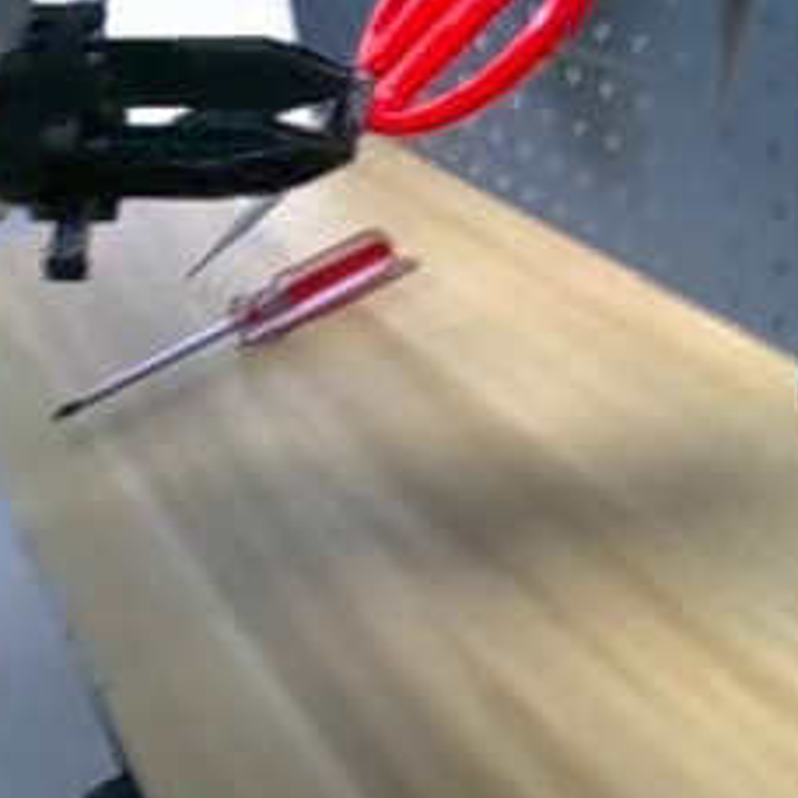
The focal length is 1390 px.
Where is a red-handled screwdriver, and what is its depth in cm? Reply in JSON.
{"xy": [362, 264], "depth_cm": 65.5}
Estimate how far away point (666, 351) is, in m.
0.55
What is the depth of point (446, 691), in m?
0.42
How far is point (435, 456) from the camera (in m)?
0.53
